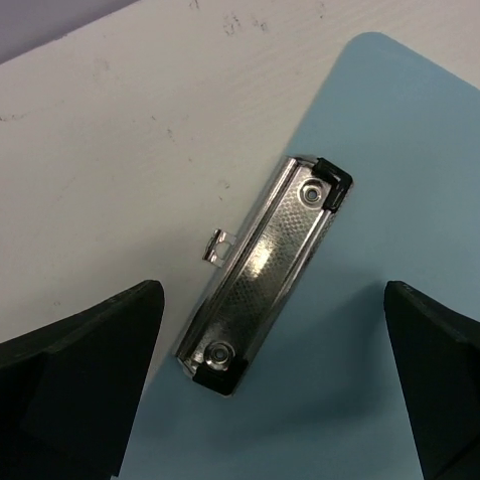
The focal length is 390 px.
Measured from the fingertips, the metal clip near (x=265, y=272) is 0.3 inches away.
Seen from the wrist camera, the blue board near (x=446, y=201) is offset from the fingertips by 2.7 inches to the right.
